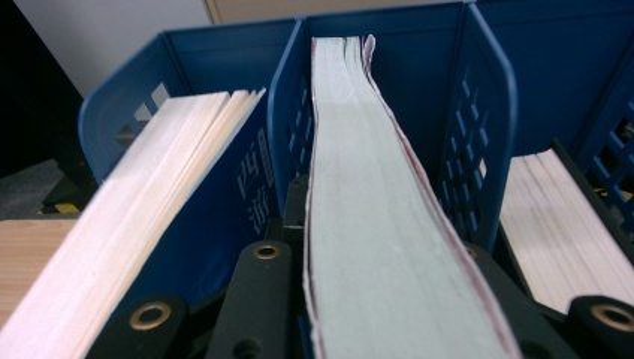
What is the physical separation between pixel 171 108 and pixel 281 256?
14.1 centimetres

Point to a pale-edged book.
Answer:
(374,195)

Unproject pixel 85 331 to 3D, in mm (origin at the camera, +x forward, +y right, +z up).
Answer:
(95, -68, -45)

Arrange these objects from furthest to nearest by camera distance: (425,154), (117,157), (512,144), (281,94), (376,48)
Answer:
(425,154) → (376,48) → (117,157) → (281,94) → (512,144)

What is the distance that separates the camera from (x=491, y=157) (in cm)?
12.3

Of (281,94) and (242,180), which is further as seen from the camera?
(242,180)

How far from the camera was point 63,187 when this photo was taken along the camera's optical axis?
147.9 centimetres

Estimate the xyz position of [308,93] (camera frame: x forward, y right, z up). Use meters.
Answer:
(0.181, -0.004, 0.048)

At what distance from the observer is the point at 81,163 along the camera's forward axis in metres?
1.42

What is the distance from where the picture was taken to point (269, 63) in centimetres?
19.0

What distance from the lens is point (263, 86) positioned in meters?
0.20

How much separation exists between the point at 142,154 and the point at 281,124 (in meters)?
0.07

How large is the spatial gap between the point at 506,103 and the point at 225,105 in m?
0.13

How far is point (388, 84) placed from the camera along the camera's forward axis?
0.19 m

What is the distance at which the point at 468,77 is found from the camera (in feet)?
0.51

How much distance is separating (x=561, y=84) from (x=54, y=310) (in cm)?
24.8

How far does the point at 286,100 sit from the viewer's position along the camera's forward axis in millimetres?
137

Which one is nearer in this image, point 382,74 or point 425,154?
point 382,74
